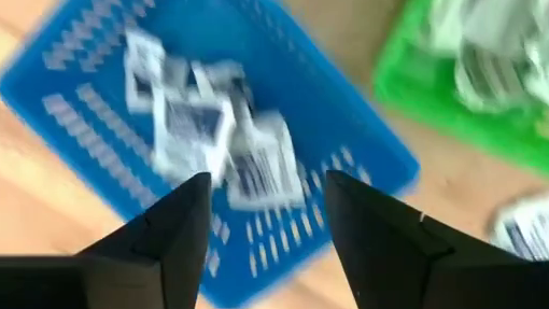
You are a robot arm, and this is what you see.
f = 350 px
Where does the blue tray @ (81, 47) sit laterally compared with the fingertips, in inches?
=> 3.2 inches to the left
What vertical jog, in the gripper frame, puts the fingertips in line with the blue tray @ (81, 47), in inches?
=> 1.2 inches up
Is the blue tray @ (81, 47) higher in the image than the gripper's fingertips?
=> yes
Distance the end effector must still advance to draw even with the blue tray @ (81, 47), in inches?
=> 2.8 inches
